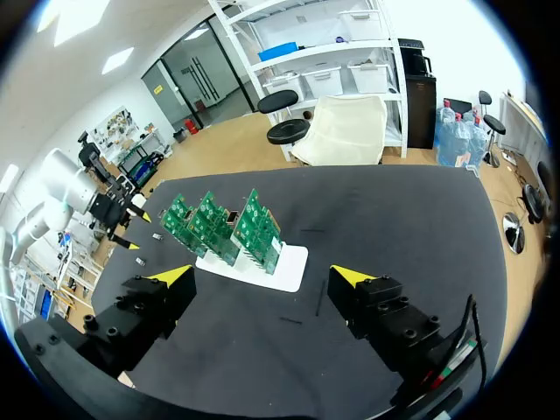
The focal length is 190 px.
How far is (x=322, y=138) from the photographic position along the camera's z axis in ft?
3.767

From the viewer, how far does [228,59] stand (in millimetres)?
2563

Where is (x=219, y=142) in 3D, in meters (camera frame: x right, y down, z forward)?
(-0.823, -1.040, 2.910)

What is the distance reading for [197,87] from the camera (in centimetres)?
315.7

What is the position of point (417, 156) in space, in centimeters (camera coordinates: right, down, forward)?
(134.7, -43.2, 121.9)

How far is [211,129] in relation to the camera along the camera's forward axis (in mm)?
3707

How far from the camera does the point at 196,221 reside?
23.1cm

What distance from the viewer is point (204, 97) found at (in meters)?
3.338

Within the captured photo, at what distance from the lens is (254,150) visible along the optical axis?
2241 millimetres

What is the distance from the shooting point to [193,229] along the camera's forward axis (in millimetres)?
227

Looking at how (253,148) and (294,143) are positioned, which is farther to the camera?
(253,148)

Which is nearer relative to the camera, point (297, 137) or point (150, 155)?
point (297, 137)

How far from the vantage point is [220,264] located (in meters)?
0.339

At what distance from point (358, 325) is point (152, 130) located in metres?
4.744

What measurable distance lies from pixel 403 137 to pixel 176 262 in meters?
1.632

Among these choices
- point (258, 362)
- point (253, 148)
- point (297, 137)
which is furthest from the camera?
point (253, 148)

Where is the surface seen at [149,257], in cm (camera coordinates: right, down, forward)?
(-34.9, 15.7, 44.5)

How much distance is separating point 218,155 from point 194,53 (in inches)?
94.06

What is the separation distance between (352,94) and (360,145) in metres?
0.454

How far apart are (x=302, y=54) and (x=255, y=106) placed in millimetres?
2445

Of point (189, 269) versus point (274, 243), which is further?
point (274, 243)

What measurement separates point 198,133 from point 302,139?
3651mm

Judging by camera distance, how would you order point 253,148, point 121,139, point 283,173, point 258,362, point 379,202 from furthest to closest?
point 121,139 > point 253,148 > point 283,173 > point 379,202 > point 258,362
